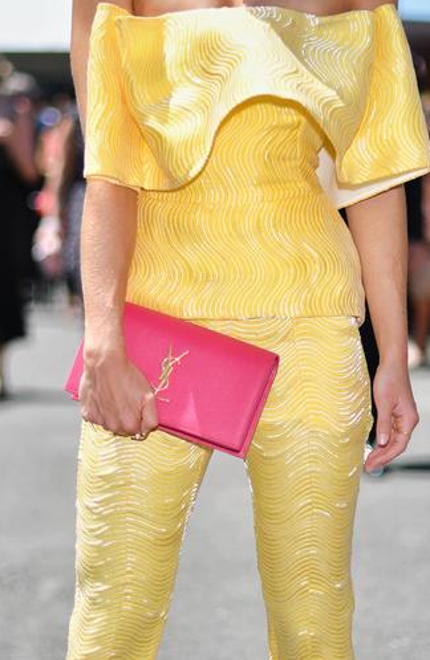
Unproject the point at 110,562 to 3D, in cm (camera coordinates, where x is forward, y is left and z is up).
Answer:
(272, 16, -36)

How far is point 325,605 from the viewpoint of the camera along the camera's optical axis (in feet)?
9.17

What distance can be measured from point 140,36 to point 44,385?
29.7ft

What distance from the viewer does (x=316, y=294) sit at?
2730mm

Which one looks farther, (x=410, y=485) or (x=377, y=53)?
(x=410, y=485)

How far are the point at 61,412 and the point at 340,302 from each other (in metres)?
7.53

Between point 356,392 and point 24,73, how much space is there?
113ft

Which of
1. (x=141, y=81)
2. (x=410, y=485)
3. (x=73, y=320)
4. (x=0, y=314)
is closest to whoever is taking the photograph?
(x=141, y=81)

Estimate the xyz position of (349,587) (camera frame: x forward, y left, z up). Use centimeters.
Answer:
(285, -22, -42)

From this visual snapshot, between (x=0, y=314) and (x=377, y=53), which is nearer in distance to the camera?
(x=377, y=53)

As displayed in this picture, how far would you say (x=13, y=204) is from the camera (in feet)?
36.0

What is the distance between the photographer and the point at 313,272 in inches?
108

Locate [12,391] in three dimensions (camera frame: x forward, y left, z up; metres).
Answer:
(11.24, 1.29, -0.39)

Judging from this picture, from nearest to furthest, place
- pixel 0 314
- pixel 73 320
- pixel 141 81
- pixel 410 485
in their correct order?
1. pixel 141 81
2. pixel 410 485
3. pixel 0 314
4. pixel 73 320

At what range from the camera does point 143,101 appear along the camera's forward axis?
8.78 feet

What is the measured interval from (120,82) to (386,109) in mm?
435

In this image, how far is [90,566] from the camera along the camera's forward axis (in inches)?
108

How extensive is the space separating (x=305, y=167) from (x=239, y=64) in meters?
0.22

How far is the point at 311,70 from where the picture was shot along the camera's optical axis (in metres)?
2.65

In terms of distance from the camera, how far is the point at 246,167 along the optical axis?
2.68m

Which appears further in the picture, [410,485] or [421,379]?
[421,379]

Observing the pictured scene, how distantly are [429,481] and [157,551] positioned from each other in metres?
5.28

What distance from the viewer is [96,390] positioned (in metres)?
2.68
